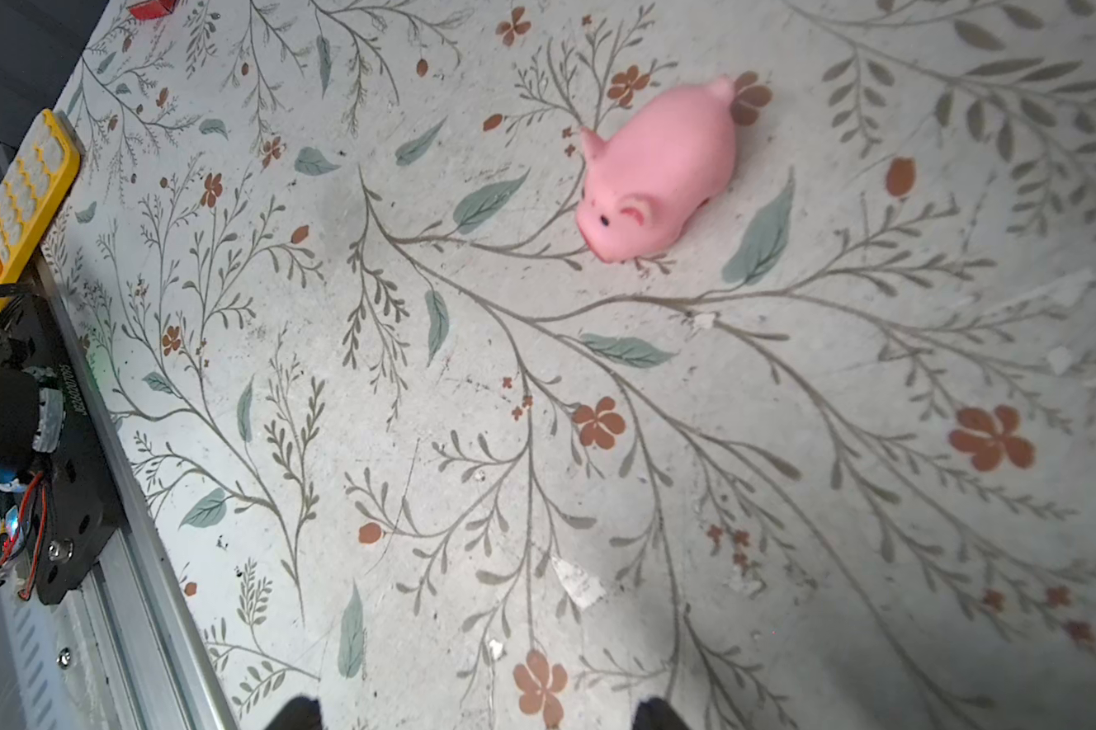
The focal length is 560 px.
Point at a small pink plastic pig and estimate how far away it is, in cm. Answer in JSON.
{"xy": [668, 160], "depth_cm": 14.3}
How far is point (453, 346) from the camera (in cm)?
19.8
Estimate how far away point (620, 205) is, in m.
0.145
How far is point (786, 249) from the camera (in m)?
0.148
